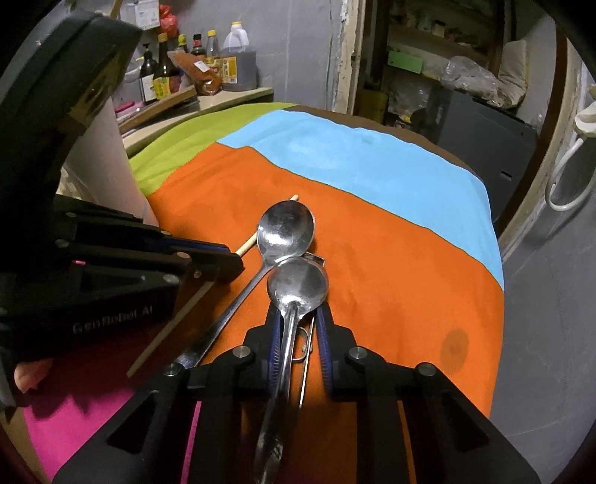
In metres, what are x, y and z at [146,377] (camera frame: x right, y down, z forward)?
(-0.086, 0.075, 0.096)

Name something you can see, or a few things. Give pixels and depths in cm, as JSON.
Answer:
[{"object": "chopstick", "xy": [247, 247], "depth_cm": 16.0}, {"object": "thin metal utensil", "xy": [306, 340], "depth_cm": 11.9}, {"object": "small steel spoon", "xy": [298, 284], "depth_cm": 12.3}]

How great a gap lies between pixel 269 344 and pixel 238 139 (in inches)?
10.01

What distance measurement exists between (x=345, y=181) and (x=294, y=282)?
5.14 inches

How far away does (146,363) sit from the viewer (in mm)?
102

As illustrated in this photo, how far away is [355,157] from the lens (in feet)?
0.787

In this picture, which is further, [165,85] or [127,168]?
[165,85]

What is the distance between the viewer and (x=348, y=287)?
14.4 centimetres

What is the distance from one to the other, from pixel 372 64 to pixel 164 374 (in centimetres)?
187.5

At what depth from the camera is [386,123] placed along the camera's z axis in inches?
55.89

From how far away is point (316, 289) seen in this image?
0.121 meters

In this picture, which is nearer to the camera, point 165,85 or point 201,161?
point 201,161

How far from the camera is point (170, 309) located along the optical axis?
0.244 feet

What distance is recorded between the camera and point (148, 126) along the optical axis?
37.7 cm

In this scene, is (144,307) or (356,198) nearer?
(144,307)

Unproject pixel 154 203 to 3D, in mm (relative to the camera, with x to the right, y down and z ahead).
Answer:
(-141, -45, 194)

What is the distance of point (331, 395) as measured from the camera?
0.067 meters

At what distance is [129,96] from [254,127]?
2.570 feet
